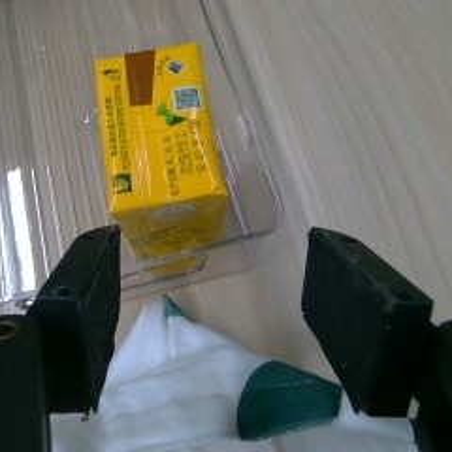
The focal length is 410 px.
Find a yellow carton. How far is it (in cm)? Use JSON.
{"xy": [166, 185], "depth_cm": 13.5}
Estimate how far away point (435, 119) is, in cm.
26.4
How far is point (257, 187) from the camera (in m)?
0.256
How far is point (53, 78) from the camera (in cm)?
29.1
